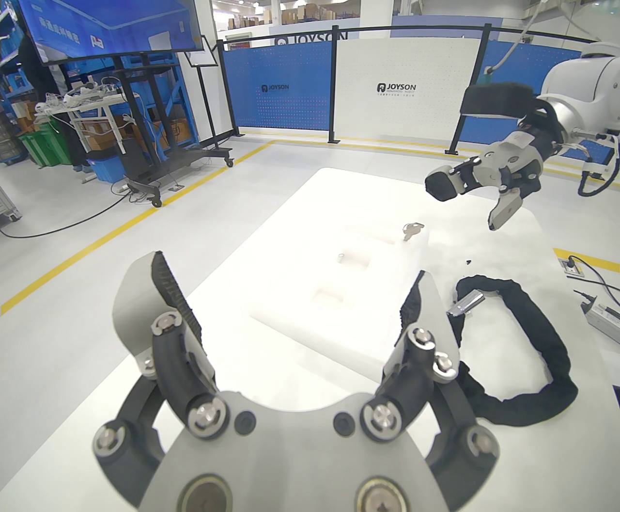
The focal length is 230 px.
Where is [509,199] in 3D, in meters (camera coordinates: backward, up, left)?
(-0.259, 0.073, -0.251)

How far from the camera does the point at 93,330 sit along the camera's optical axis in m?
0.988

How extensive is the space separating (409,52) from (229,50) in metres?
2.197

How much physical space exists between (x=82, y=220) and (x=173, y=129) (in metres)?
1.474

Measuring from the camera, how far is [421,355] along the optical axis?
0.253 feet

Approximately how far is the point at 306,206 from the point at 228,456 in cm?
54.7

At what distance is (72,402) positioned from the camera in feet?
2.485

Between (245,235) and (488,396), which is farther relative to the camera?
(245,235)

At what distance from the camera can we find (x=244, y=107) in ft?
10.679

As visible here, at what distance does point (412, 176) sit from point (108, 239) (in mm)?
2562

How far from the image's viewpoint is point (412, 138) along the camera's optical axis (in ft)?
8.861

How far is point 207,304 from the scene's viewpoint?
1.145 feet

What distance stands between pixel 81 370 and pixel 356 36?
3492 mm

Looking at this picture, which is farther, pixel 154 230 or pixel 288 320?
pixel 154 230

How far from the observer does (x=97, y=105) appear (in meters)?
1.831

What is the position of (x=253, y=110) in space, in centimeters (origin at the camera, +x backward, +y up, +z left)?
(-324.0, 213.6, 60.8)

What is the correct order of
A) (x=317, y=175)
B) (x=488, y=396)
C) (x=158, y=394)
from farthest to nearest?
(x=317, y=175) > (x=488, y=396) > (x=158, y=394)

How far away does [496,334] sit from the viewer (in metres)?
0.310

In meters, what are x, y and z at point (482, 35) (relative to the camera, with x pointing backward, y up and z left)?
(-1.839, 2.018, -1.673)

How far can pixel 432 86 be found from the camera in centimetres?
225.6

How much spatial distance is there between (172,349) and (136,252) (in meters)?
1.659

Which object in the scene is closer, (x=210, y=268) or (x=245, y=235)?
(x=210, y=268)

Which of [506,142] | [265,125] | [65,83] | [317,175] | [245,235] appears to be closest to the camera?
[506,142]
